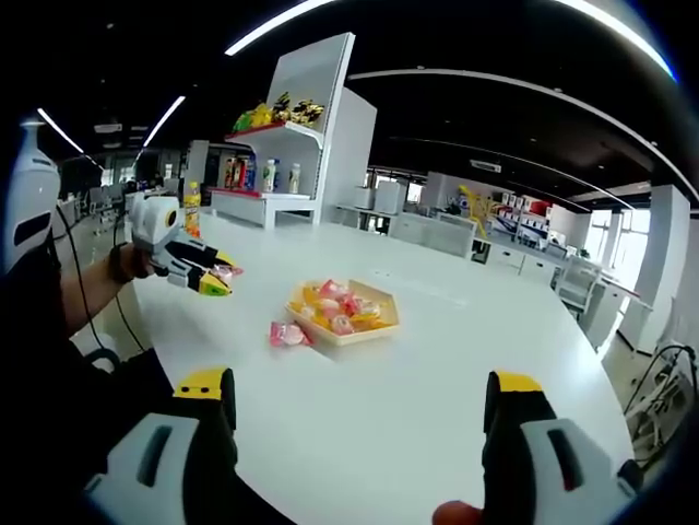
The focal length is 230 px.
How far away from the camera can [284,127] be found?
36.46 inches

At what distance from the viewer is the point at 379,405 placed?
23.9cm

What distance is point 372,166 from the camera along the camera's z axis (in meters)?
6.100

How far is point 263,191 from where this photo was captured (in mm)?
1077

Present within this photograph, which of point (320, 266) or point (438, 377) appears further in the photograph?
point (320, 266)

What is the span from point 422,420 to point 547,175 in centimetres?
626.1

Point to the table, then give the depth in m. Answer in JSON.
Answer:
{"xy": [437, 383], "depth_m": 0.283}

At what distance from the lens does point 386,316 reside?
0.422m

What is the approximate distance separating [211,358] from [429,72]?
10.556 feet

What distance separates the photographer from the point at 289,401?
222 millimetres

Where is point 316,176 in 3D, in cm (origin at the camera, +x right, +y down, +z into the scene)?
(-24.5, -48.7, 121.9)

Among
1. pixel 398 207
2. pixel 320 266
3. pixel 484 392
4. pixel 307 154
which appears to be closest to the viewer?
pixel 484 392

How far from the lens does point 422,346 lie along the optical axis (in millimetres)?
368

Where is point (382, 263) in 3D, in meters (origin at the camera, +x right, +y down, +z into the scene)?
(0.081, 0.000, 0.801)

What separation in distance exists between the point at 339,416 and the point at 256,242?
2.397 ft

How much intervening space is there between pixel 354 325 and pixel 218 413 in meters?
0.303

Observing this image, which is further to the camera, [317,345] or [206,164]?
[206,164]

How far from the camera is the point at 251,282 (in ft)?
1.616
